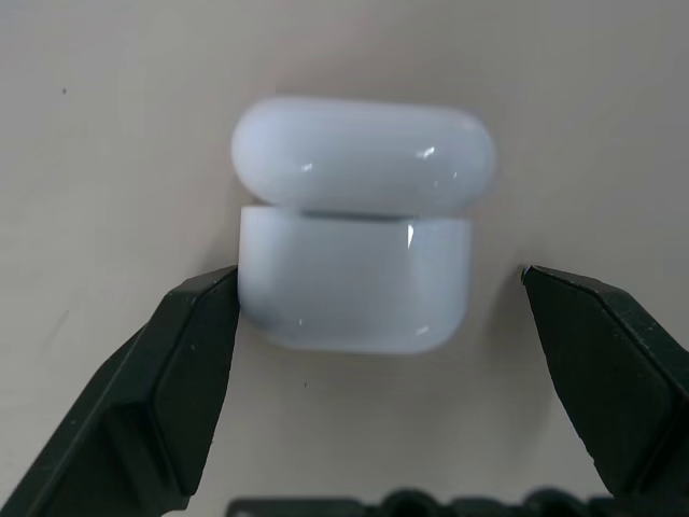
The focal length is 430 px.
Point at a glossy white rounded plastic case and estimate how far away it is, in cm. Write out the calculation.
Position in the image: (371, 285)
Edge pixels: (240, 275), (467, 290)
Apparent span = √((467 - 240)² + (290 - 275)²) = 227 px
True span ≈ 4.7 cm
Depth = focal length × true span / apparent span = 430 × 4.7 / 227 = 8.9 cm
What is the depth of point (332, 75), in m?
0.093
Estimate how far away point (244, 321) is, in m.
0.095
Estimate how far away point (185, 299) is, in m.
0.073
